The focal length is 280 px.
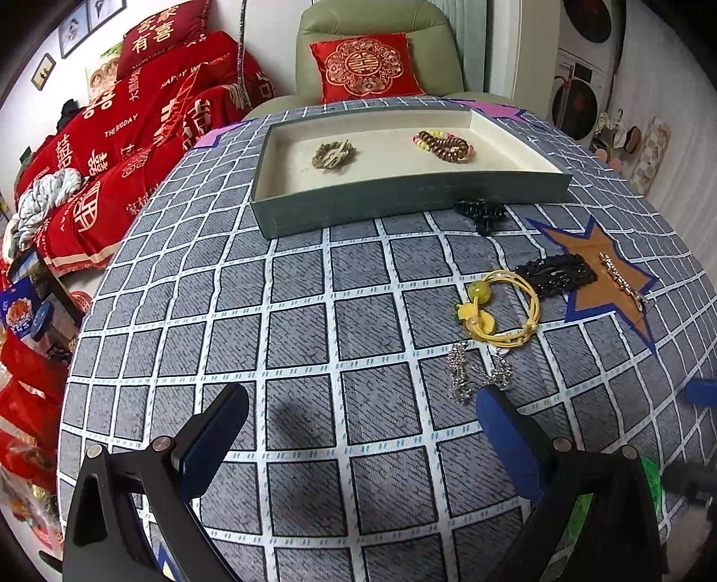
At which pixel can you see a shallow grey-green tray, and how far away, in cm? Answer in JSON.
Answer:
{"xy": [403, 199], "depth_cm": 19.1}

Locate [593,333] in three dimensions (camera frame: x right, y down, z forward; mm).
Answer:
(151, 18, 133)

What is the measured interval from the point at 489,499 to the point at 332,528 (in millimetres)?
70

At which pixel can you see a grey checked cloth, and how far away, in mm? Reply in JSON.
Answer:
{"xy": [313, 313], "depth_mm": 155}

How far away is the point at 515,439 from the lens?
73mm

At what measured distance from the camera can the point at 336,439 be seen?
4.52 inches

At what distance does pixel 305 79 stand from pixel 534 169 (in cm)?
117.2

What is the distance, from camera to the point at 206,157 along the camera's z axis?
339 mm

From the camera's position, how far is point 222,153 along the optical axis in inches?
13.29

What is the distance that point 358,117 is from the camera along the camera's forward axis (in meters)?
0.304

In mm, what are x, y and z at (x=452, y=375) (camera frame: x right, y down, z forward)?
(45, 34, 129)

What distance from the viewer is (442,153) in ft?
0.817

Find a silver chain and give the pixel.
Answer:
(475, 374)

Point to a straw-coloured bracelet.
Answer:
(334, 154)

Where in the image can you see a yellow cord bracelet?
[498,308]

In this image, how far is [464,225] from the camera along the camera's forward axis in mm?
194

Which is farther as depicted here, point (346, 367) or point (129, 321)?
point (129, 321)

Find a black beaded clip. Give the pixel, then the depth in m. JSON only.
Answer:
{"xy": [555, 271], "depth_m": 0.157}

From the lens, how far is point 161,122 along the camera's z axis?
946 millimetres

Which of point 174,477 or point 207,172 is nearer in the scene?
point 174,477

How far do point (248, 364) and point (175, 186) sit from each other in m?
0.315

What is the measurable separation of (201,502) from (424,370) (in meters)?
0.134
